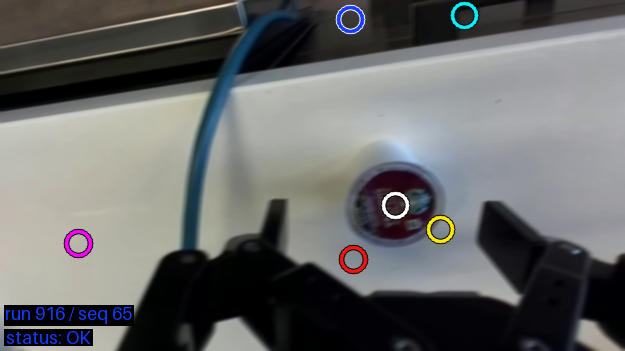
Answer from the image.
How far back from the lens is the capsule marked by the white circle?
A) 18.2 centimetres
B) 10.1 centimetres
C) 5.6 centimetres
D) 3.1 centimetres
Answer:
A
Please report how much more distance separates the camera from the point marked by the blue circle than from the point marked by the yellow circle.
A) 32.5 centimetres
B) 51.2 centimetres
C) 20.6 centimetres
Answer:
B
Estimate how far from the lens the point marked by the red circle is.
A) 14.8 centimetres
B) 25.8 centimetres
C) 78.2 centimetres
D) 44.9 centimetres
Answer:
B
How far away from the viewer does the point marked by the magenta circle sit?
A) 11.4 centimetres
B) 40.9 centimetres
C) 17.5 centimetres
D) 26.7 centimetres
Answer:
D
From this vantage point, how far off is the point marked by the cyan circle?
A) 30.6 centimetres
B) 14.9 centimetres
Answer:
A
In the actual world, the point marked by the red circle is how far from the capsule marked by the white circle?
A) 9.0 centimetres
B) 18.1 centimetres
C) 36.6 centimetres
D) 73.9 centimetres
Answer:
A
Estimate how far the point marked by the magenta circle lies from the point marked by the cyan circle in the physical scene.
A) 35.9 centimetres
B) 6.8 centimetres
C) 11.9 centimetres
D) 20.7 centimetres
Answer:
A
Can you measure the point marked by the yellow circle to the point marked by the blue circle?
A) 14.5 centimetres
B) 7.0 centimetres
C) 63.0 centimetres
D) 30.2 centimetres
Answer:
C
